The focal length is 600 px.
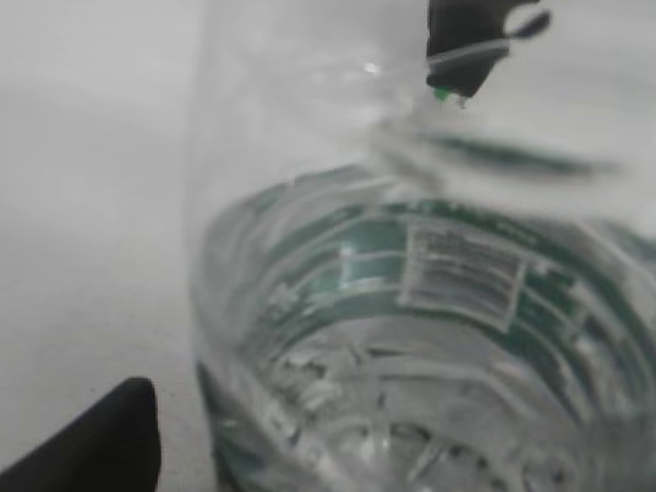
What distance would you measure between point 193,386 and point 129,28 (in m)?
0.258

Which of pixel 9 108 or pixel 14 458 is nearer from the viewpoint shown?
pixel 14 458

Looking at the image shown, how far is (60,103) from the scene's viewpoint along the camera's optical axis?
28.1 cm

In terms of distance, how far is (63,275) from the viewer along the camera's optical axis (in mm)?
195

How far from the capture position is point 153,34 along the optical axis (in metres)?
0.342

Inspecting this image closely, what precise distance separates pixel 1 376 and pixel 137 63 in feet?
0.650

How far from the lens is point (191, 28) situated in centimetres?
35.0

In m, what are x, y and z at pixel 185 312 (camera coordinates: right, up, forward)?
(-0.043, -0.020, 0.183)

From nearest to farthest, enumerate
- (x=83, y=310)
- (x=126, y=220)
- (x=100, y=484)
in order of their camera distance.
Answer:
(x=100, y=484) → (x=83, y=310) → (x=126, y=220)

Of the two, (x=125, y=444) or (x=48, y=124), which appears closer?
(x=125, y=444)

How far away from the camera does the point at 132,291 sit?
0.190m

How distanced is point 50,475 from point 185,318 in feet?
0.322

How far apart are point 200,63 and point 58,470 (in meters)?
0.265

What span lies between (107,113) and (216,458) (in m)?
0.184

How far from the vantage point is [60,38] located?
33.5cm

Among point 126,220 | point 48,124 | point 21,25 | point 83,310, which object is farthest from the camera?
point 21,25

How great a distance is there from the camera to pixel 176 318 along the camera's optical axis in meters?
0.181

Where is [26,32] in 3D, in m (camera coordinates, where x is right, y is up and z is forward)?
(-0.169, 0.120, 0.341)

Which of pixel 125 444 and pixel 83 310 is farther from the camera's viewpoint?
pixel 83 310

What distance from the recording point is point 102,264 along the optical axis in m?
0.199

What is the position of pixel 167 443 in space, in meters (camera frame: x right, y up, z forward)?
(-0.040, -0.049, 0.150)

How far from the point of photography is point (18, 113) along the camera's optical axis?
0.273 m

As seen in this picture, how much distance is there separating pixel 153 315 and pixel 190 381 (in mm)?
28
